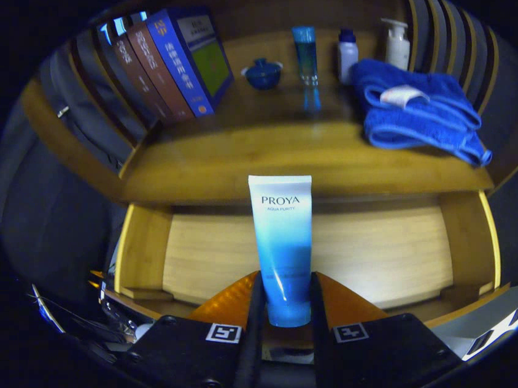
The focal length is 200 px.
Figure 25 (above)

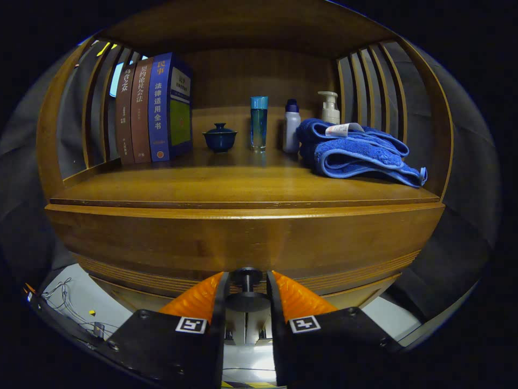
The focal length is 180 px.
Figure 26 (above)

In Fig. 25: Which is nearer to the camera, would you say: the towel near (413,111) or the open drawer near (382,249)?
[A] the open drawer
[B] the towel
B
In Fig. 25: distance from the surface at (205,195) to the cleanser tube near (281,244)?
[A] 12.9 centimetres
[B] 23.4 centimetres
A
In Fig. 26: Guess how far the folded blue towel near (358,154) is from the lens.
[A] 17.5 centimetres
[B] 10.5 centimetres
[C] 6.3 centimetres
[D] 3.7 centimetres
A
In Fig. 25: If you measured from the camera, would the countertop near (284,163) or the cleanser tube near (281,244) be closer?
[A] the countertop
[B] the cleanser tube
B
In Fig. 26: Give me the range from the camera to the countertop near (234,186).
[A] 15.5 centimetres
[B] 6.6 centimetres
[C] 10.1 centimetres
A
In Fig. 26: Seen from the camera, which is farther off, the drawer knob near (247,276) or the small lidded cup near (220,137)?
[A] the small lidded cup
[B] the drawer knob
A
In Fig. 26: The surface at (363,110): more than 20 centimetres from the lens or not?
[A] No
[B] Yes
B
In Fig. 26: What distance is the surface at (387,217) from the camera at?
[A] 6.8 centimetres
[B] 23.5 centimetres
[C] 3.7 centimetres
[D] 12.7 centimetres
D
